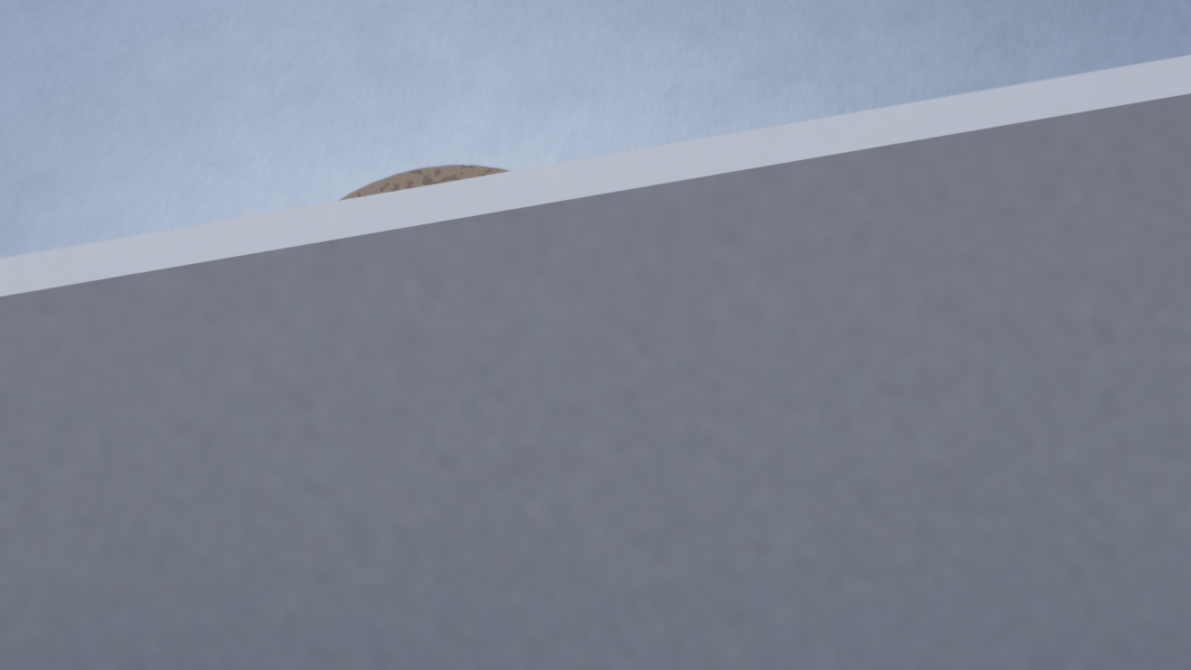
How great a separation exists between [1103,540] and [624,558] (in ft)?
0.295

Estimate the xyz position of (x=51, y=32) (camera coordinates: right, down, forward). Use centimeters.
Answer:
(-50.5, -28.1, 221.6)

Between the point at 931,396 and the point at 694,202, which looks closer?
the point at 694,202

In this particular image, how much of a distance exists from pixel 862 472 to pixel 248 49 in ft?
5.871

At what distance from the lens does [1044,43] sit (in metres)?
2.010

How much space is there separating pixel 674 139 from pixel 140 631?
157.5 centimetres

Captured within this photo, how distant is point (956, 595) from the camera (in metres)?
0.453

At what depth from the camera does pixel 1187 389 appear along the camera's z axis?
41.9 centimetres

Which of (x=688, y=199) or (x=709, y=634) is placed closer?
(x=688, y=199)

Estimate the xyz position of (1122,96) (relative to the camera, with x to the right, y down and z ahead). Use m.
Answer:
(0.082, -0.037, 0.372)

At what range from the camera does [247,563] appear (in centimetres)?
42.6

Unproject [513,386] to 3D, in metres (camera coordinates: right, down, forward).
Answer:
(-0.014, 0.009, 0.401)

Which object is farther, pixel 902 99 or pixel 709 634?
pixel 902 99

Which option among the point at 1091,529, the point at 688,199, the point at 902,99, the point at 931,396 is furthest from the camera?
the point at 902,99

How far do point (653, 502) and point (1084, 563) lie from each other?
0.284 ft

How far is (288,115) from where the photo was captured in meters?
2.082

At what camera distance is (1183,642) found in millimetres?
471

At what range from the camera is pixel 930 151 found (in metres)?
0.374

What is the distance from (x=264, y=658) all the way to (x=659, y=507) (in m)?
0.081

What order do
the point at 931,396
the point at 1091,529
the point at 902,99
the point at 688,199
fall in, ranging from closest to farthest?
the point at 688,199 → the point at 931,396 → the point at 1091,529 → the point at 902,99

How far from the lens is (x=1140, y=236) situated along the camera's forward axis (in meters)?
0.391

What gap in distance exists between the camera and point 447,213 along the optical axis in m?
0.375

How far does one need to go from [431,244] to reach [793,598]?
0.378 feet
